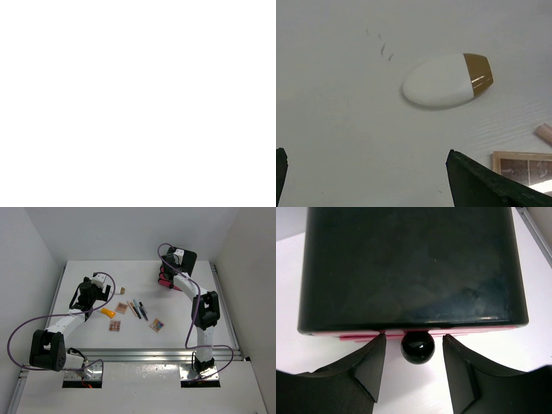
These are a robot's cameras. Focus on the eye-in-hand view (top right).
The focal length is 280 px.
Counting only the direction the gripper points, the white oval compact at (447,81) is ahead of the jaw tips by 15cm.
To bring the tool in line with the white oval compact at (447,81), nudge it right.
